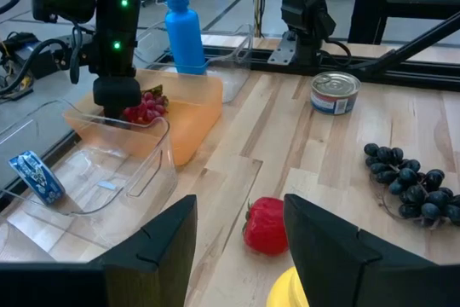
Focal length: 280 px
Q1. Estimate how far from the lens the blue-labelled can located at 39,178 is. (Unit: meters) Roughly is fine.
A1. 0.38 m from the camera.

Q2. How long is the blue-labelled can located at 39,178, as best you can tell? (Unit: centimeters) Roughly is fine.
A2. Roughly 8 cm at its longest.

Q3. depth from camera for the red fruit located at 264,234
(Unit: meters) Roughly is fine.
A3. About 0.31 m from the camera.

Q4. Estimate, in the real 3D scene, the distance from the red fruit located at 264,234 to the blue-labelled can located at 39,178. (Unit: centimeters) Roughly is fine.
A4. Somewhere around 32 cm.

